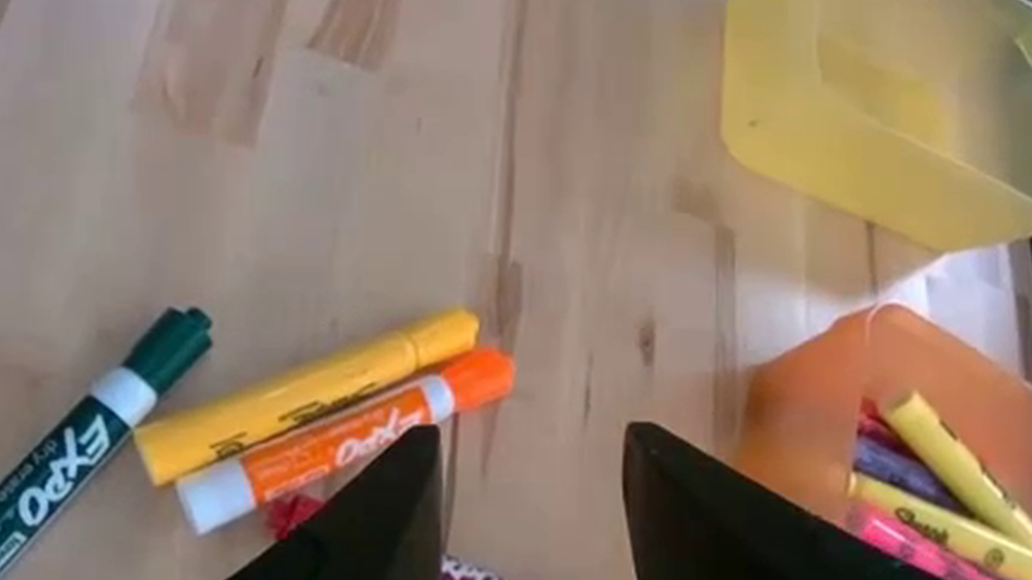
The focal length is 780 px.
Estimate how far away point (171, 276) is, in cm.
25.6
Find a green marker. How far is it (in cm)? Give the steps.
Location: (37, 494)
Opposite edges: (21, 459), (66, 503)
Apparent span = √((66 − 21)² + (503 − 459)²) = 63 px
Physical span ≈ 1.7 cm
Depth = focal length × physical span ÷ apparent span = 780 × 1.7 ÷ 63 = 21.0 cm
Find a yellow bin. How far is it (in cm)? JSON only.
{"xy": [913, 73], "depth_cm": 45.3}
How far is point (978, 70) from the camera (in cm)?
44.2
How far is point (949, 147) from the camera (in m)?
0.456
